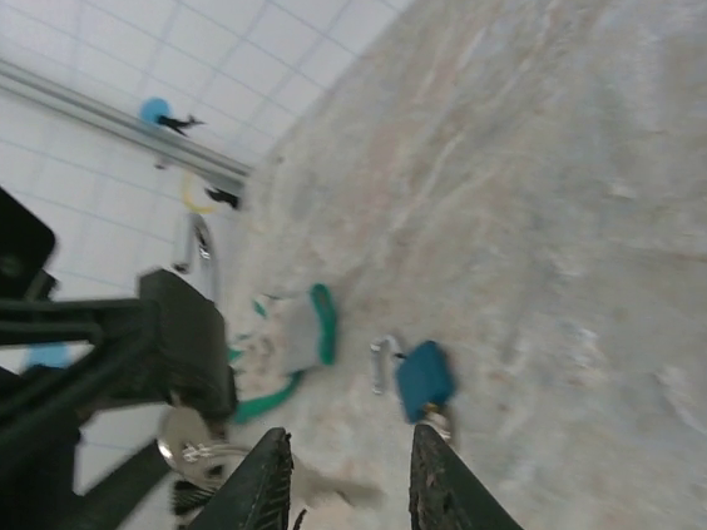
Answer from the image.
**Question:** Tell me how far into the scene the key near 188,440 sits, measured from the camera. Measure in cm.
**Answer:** Depth: 12.6 cm.

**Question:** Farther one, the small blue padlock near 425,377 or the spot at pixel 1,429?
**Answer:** The more distant is the small blue padlock near 425,377.

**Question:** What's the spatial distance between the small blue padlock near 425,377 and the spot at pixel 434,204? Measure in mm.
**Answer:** That's roughly 127 mm.

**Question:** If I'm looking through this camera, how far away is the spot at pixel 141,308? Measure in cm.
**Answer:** Somewhere near 11.0 cm.

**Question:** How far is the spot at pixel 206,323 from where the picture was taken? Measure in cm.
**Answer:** Depth: 12.8 cm.

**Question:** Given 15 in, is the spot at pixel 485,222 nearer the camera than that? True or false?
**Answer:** True

